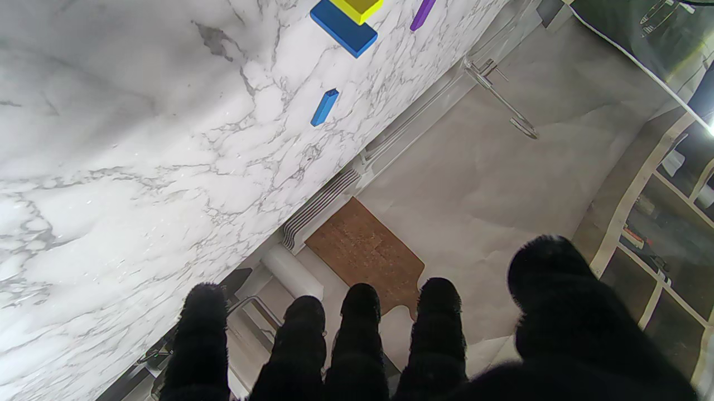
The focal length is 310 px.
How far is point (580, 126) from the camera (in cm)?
86.0
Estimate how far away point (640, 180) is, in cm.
76.6
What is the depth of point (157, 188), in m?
0.212
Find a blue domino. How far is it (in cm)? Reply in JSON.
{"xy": [331, 95], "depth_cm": 31.9}
